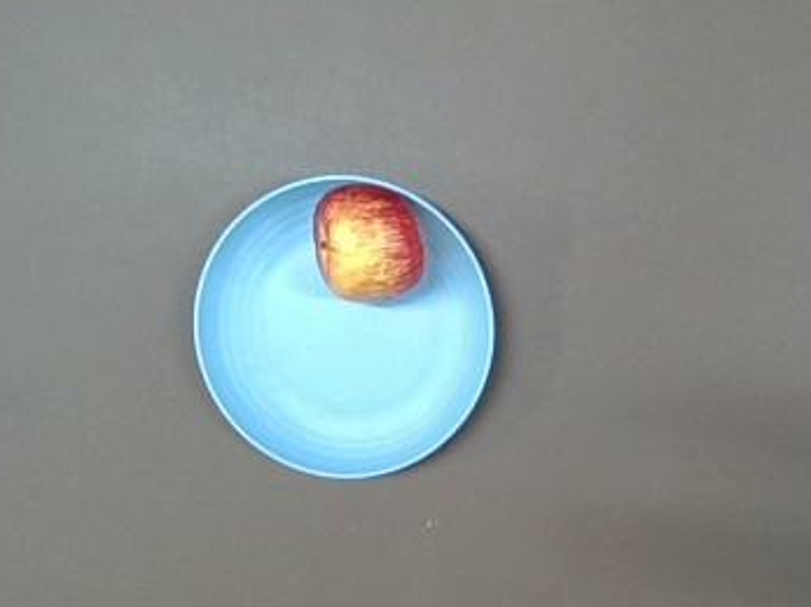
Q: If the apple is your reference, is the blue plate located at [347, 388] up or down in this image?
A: down
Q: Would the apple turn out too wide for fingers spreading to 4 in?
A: No
